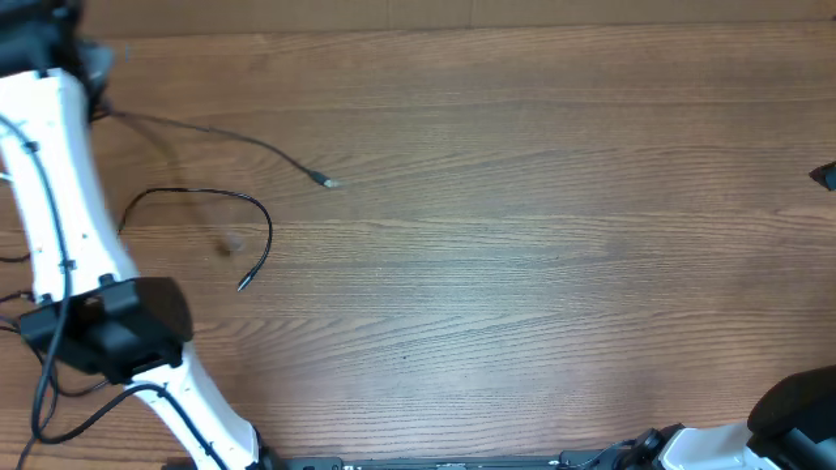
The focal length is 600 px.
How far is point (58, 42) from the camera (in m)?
0.48
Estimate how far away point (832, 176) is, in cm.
63.7
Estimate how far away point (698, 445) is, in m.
0.62
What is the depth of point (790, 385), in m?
0.48
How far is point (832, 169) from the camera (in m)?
0.64
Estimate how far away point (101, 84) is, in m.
0.65
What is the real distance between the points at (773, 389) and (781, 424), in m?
0.06
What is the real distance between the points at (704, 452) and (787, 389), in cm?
14.5
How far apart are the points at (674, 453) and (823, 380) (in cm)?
25.2
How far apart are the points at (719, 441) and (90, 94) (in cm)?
72.5
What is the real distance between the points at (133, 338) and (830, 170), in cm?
71.5
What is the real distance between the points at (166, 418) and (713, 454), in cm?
53.2
